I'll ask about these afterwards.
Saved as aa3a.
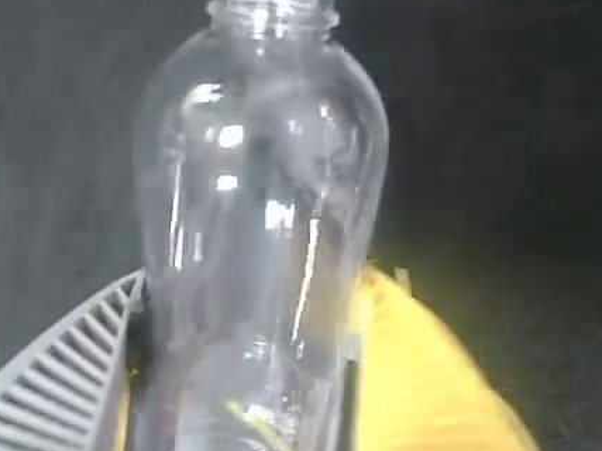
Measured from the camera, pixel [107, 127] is 13.1 centimeters away.
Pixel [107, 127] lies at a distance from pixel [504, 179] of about 8.1 centimeters.
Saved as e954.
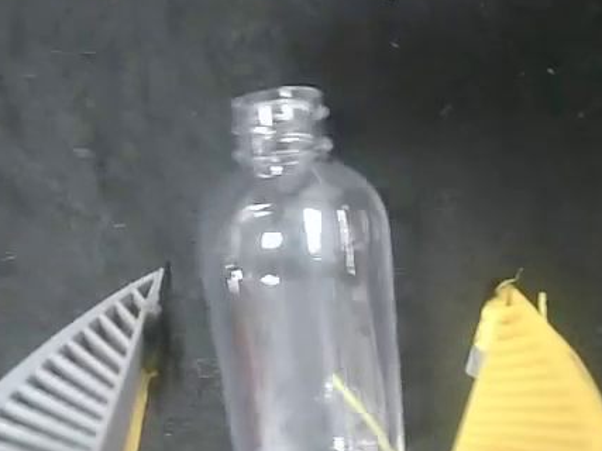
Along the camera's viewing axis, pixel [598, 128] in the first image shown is 12.5 centimeters out.
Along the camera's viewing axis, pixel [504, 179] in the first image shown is 12.9 centimeters out.
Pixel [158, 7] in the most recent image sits 14.6 centimeters from the camera.
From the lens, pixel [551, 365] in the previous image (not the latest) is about 14.3 centimeters away.
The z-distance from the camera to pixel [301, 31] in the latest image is 14.6 centimeters.
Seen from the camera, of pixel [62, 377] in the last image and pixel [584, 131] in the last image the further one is pixel [584, 131] in the last image.
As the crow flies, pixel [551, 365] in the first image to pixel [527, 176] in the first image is 4.3 centimeters.
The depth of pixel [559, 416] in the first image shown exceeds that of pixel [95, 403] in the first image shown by 3.4 centimeters.
